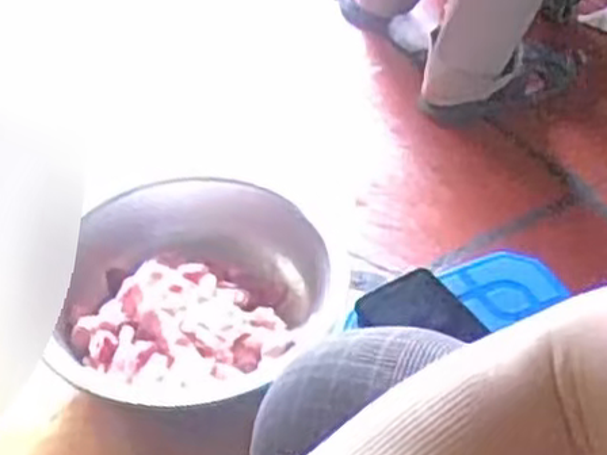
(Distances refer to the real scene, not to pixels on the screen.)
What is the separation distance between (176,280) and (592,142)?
684 millimetres

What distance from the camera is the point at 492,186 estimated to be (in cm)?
134.1

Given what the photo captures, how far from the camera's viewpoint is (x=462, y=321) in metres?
0.747

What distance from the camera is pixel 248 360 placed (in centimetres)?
101.0

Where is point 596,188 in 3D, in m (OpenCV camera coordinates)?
(0.444, -0.058, 1.349)

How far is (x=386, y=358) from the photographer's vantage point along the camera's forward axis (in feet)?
1.375

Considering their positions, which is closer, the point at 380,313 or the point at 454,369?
the point at 454,369

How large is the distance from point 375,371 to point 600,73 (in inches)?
44.86

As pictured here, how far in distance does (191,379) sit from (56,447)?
6.17 inches

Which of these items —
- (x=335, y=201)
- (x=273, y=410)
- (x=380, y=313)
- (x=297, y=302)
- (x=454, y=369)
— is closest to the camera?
(x=454, y=369)

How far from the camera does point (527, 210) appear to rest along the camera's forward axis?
131.4cm

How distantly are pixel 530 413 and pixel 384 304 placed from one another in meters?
0.418

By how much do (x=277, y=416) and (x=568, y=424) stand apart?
5.84 inches

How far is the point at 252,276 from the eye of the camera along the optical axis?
3.705 ft

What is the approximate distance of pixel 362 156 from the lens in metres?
1.305

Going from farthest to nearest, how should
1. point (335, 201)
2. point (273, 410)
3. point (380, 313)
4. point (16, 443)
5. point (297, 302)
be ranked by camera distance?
point (335, 201)
point (297, 302)
point (16, 443)
point (380, 313)
point (273, 410)

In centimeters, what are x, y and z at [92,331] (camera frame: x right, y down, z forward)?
(-22.8, 11.3, 102.1)

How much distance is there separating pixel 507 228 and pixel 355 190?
218mm

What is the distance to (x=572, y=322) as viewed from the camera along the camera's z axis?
1.109 feet

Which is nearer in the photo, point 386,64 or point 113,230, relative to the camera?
point 113,230

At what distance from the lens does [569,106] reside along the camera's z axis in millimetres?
1399

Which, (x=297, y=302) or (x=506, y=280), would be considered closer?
(x=506, y=280)

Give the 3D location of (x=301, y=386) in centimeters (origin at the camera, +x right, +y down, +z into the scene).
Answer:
(-0.1, 7.4, 42.7)
